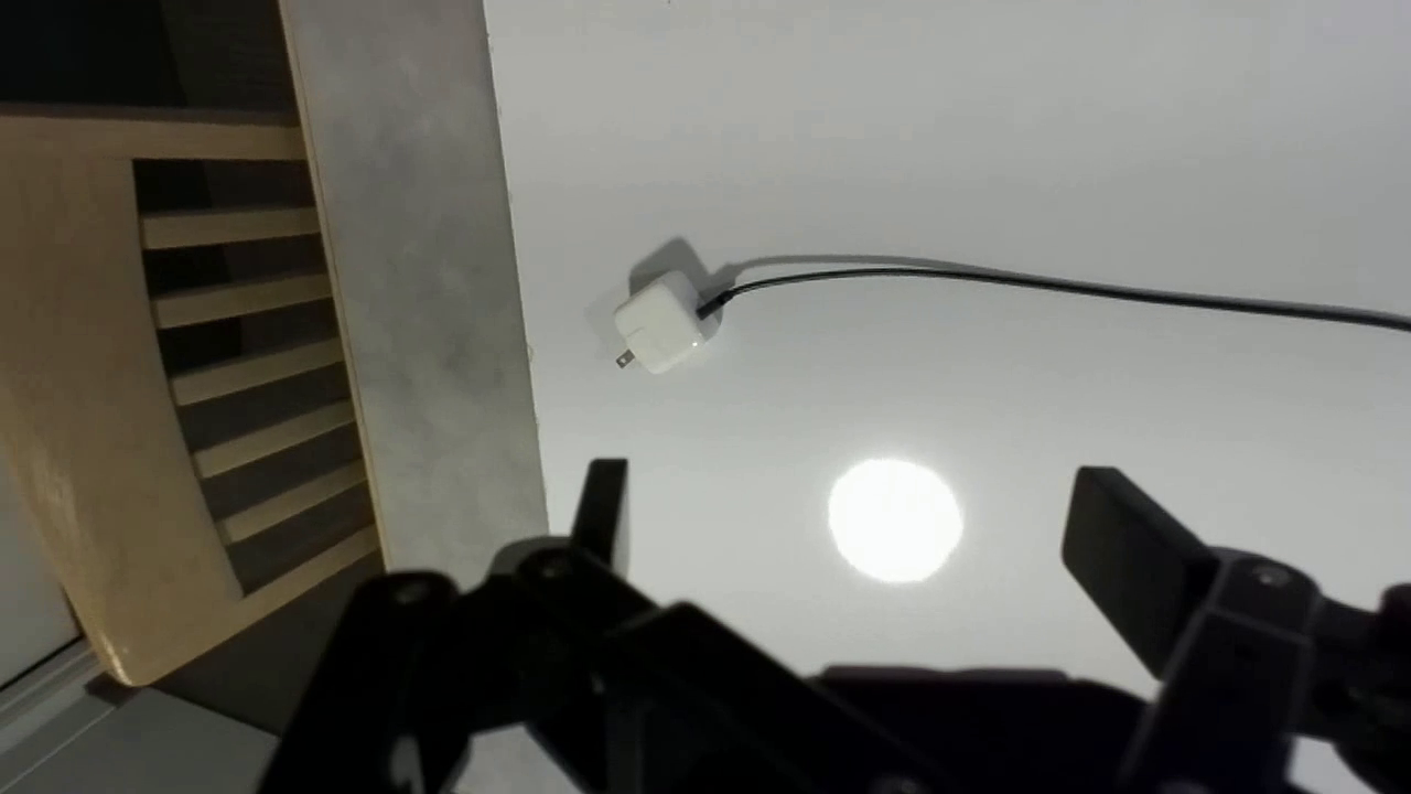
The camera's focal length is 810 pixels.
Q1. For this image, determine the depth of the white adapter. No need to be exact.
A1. ~46 centimeters

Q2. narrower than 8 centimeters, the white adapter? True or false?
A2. true

